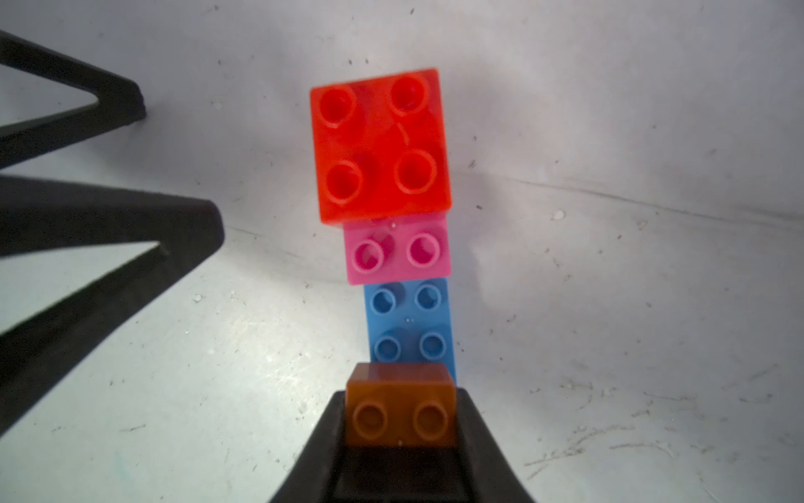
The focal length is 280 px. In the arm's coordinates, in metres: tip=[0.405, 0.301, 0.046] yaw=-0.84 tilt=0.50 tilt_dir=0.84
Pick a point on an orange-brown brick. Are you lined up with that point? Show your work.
Orange-brown brick: at (400, 397)
Spot straight below the gripper: (398, 407)
Offset right in the image ~ 0.002 m
Offset up in the image ~ 0.011 m
Image right, in the arm's axes = (cos(yaw), sin(yaw)) = (cos(-0.84), sin(-0.84)) = (0.667, -0.745)
Image up, in the arm's axes = (-sin(yaw), cos(yaw)) = (0.745, 0.667)
Move = offset right * image right + offset up * image up = 0.002 * (0.667, -0.745) + 0.011 * (0.745, 0.667) = (0.010, 0.006) m
New position = tip + move = (0.405, 0.301) + (0.010, 0.006) = (0.415, 0.307) m
Distance to move = sqrt(0.010**2 + 0.006**2) = 0.012 m
Lined up (within 0.02 m)? 0.012 < 0.02, so yes
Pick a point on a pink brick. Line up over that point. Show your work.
Pink brick: at (398, 248)
Spot straight below the gripper: (398, 407)
Offset right in the image ~ -0.001 m
Offset up in the image ~ 0.049 m
Image right, in the arm's axes = (cos(yaw), sin(yaw)) = (cos(-0.84), sin(-0.84)) = (0.667, -0.745)
Image up, in the arm's axes = (-sin(yaw), cos(yaw)) = (0.745, 0.667)
Move = offset right * image right + offset up * image up = -0.001 * (0.667, -0.745) + 0.049 * (0.745, 0.667) = (0.036, 0.033) m
New position = tip + move = (0.405, 0.301) + (0.036, 0.033) = (0.441, 0.334) m
Distance to move = sqrt(0.036**2 + 0.033**2) = 0.049 m
Lined up to begin with (within 0.02 m)? 0.049 >= 0.02, so no
